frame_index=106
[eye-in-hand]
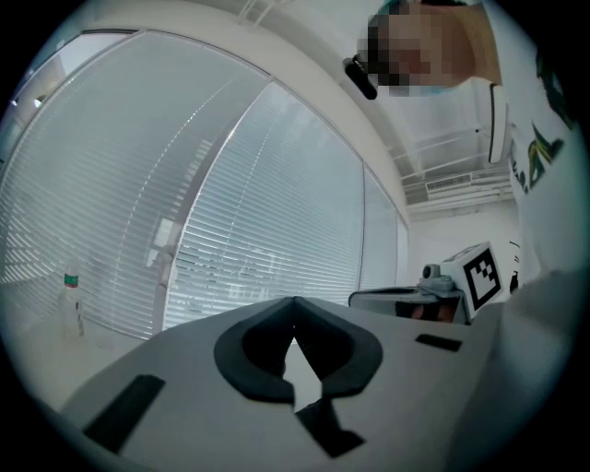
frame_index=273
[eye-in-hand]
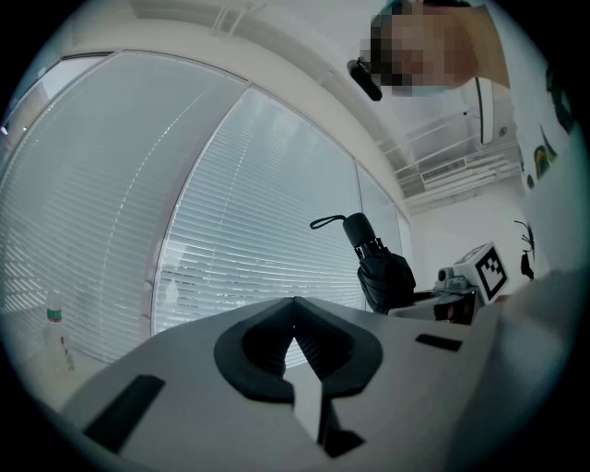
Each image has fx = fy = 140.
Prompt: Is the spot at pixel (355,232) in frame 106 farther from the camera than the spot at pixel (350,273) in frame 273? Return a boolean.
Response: true

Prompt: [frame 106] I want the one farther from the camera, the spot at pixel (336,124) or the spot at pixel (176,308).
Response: the spot at pixel (336,124)

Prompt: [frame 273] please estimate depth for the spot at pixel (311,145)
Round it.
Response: 86 cm

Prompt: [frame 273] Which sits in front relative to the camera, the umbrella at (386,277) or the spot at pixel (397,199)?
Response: the umbrella at (386,277)

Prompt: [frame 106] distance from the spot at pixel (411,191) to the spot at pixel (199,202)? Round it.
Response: 411 cm

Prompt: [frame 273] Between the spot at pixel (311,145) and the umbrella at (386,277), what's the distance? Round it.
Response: 97 cm

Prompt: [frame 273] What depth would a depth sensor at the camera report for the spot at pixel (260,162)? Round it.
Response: 59 cm

